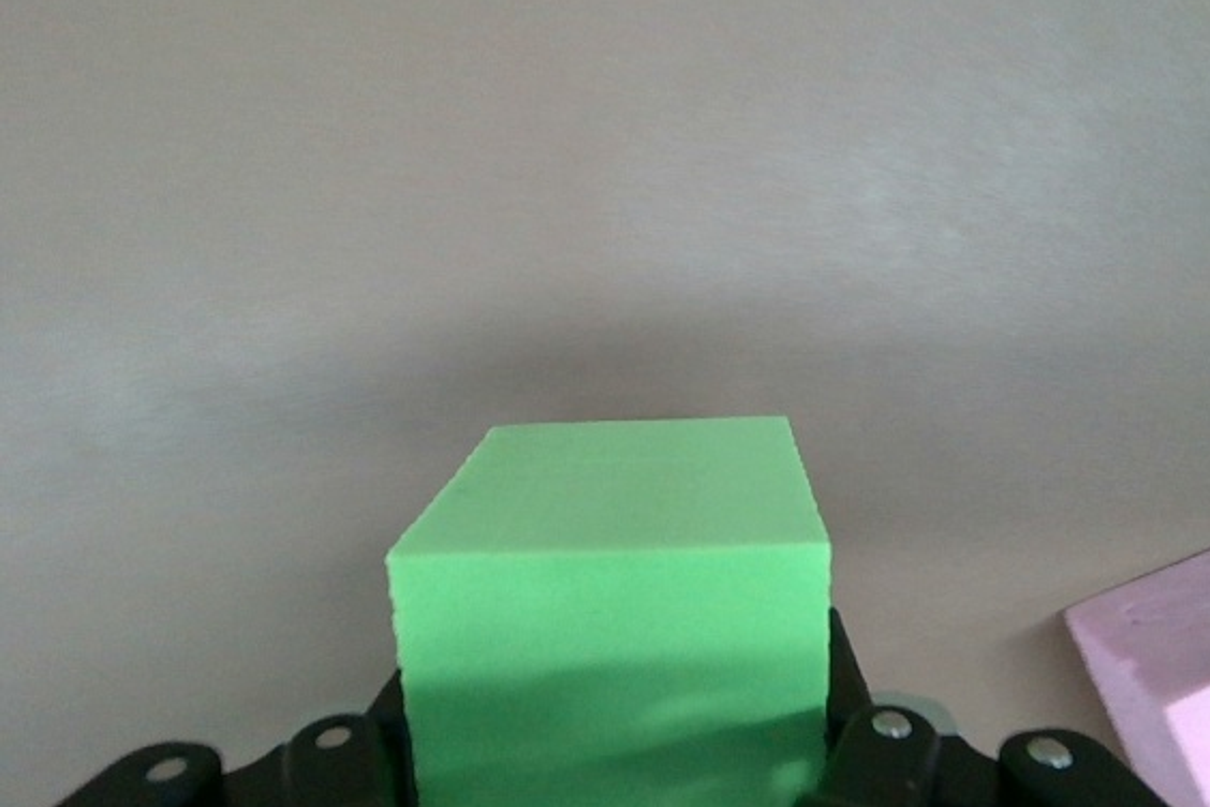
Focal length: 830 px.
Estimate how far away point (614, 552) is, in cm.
11.3
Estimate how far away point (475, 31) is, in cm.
24.8
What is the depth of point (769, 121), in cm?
24.5
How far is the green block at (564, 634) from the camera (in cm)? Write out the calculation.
Physical span ≈ 6.0 cm
Edges: (397, 634), (827, 634)
Span in the image = 827 - 397 = 430 px
Distance from the camera = focal length × physical span / span in the image = 830 × 6.0 / 430 = 11.6 cm
